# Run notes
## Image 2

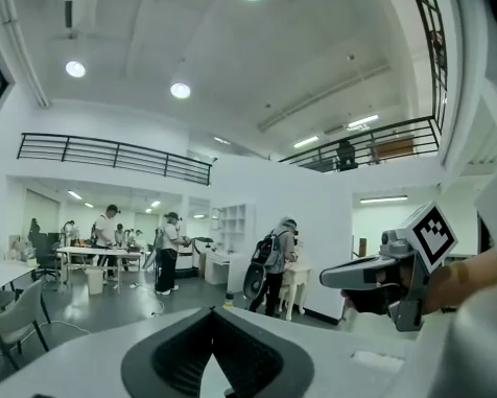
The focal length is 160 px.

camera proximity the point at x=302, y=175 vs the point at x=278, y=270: the point at x=278, y=270
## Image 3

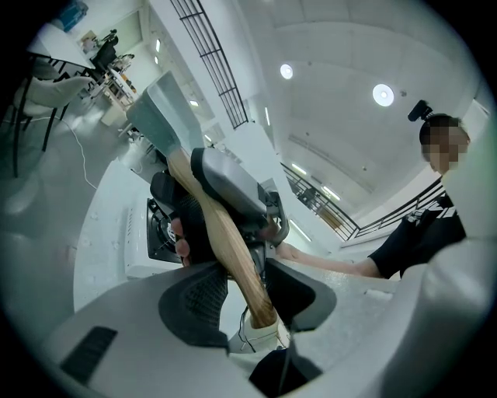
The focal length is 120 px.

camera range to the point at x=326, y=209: 3.91 m
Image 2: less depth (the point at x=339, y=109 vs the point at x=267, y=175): the point at x=267, y=175
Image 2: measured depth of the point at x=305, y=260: 2.51 m
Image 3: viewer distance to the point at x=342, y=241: 3.27 m
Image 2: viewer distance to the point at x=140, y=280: 2.76 m
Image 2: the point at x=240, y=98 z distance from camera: 5.63 m
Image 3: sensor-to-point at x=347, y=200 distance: 5.70 m
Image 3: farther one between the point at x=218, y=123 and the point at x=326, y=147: the point at x=326, y=147
